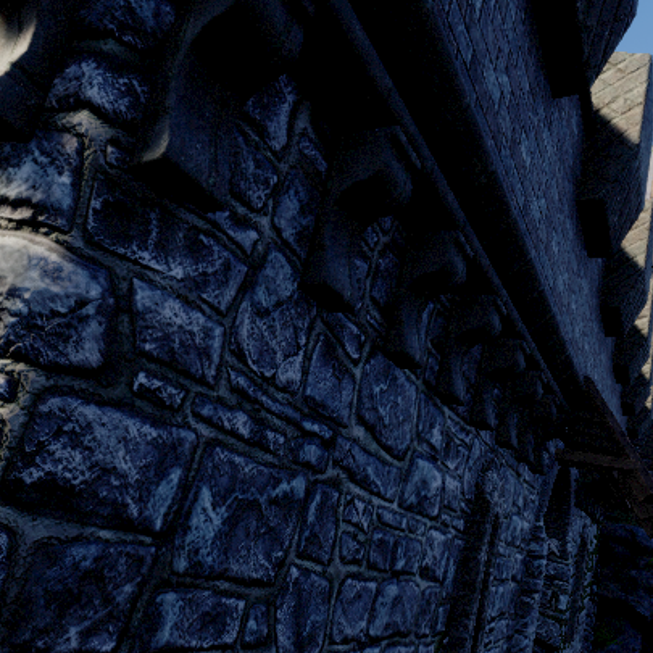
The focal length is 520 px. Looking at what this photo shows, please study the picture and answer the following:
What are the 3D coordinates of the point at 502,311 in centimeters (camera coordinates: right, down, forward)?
(137, -9, 439)

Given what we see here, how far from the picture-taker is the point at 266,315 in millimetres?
2368

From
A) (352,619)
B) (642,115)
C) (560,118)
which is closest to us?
(352,619)

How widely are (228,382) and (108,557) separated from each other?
827mm

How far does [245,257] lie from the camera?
2235 mm

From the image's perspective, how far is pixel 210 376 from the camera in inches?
81.2

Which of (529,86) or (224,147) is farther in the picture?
(529,86)

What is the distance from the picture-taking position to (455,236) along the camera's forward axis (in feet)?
11.3

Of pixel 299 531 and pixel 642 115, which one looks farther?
pixel 642 115

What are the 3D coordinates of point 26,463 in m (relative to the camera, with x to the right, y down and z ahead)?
(-0.96, 0.44, 1.51)

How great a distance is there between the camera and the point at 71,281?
1669mm

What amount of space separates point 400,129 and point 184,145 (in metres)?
1.23

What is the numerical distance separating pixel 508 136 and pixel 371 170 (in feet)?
6.00

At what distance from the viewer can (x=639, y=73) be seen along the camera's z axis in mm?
6620

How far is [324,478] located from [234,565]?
2.58 feet

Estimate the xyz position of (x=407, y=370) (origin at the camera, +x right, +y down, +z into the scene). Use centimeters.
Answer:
(54, 32, 373)

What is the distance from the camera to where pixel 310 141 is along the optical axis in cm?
262

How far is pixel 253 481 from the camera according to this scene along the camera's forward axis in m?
2.32

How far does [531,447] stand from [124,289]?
6.20 meters

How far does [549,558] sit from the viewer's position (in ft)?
34.0

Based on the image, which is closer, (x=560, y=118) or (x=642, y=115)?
(x=560, y=118)

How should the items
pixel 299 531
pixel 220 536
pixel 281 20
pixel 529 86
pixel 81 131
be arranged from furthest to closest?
pixel 529 86 → pixel 299 531 → pixel 220 536 → pixel 281 20 → pixel 81 131

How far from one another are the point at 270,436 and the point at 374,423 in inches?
43.2
